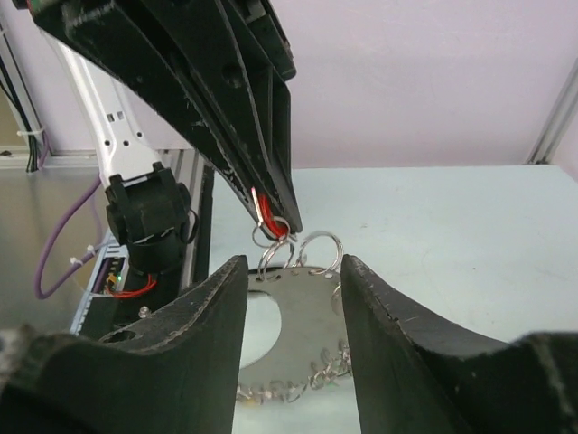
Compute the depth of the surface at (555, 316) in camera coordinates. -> ~49.5 cm
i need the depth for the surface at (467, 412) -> ~4.7 cm
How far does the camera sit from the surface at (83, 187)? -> ~66.8 cm
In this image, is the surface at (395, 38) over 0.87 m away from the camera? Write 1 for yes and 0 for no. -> 0
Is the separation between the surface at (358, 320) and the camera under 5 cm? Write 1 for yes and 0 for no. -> 0
